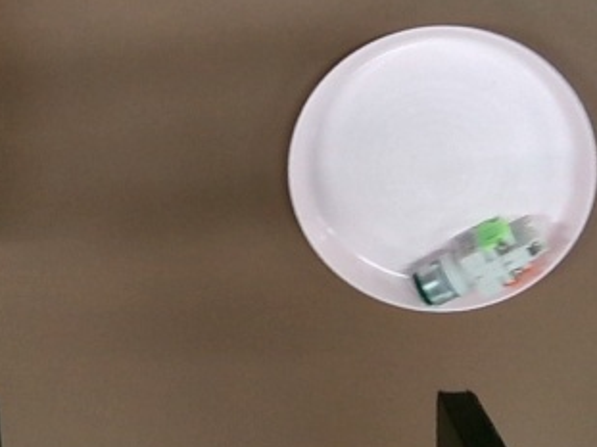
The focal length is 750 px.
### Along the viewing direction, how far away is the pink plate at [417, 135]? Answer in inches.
Close to 18.4 in.

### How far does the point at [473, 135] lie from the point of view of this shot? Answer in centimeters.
Estimated at 46.3 cm.

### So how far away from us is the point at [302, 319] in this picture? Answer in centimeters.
It's about 52.9 cm away.

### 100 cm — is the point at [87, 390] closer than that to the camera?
Yes.

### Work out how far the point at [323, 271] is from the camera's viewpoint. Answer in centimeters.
51.3 cm.

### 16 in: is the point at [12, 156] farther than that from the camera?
Yes.

